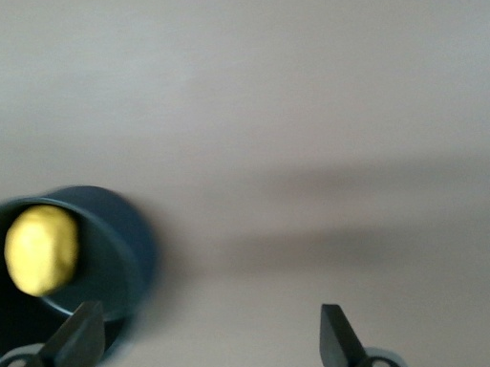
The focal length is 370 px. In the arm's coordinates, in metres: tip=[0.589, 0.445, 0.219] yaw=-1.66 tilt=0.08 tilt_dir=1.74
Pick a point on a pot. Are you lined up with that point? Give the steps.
Pot: at (103, 270)
Spot straight below the gripper: (242, 205)
Error right in the image ≈ -0.147 m
Error up in the image ≈ -0.067 m
Image right, in the arm's axes = (cos(yaw), sin(yaw)) = (cos(-1.66), sin(-1.66)) = (-0.089, -0.996)
Image up, in the arm's axes = (-sin(yaw), cos(yaw)) = (0.996, -0.089)
Move = error right * image right + error up * image up = -0.147 * (-0.089, -0.996) + (-0.067) * (0.996, -0.089) = (-0.054, 0.152) m
New position = tip + move = (0.589, 0.445) + (-0.054, 0.152) = (0.535, 0.597) m
Distance to move = sqrt((-0.054)^2 + 0.152^2) = 0.161 m
Lined up (within 0.02 m)? 0.161 >= 0.02, so no
